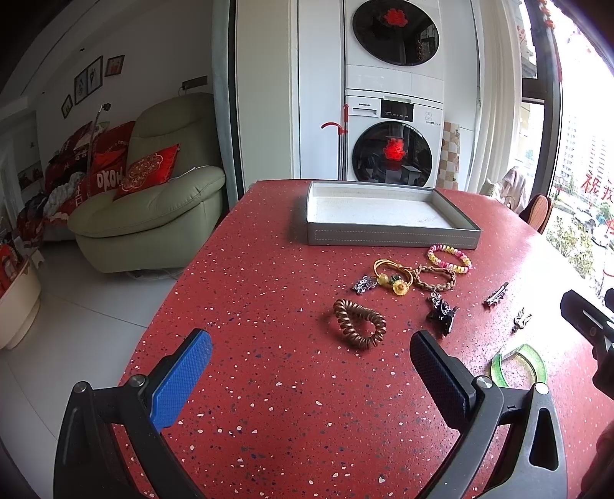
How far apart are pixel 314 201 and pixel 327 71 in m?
1.089

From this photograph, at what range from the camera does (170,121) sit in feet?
3.945

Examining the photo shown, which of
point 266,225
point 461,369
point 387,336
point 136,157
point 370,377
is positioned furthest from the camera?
point 136,157

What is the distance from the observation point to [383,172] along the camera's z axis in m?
1.311

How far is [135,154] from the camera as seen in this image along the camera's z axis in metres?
1.228

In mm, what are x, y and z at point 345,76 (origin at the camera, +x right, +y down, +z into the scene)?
(200, -1033, 1004)

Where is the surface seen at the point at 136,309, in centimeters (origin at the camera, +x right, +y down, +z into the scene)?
(-88.3, 24.2, 95.6)

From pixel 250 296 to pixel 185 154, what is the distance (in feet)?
4.582

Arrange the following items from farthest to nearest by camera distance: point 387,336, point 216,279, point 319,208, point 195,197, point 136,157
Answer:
point 136,157
point 195,197
point 319,208
point 216,279
point 387,336

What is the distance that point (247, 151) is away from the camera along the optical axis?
1.052m

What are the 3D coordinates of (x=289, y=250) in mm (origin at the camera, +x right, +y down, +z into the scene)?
(-28, -17, 338)

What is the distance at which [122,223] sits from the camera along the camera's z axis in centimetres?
87.6

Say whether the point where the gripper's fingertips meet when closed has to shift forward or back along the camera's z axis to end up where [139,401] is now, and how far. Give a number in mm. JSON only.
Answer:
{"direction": "back", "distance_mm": 78}

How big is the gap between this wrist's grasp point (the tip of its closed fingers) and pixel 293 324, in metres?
0.102

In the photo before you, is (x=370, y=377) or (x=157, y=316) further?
(x=157, y=316)

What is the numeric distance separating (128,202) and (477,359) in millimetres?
1327

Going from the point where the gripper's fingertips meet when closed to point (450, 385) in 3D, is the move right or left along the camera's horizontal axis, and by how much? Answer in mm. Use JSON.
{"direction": "right", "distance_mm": 51}

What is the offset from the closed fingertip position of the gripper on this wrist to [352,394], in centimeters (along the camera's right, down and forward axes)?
(3.5, 7.0, 3.5)

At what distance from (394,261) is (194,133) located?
59.02 inches

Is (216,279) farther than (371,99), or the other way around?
(371,99)

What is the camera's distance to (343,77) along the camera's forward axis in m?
1.015

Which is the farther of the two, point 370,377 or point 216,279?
point 216,279

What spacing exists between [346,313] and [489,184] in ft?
3.533

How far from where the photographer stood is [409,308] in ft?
0.786

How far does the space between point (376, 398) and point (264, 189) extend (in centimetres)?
53.5

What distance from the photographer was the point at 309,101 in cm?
113.6

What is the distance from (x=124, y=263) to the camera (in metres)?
0.986
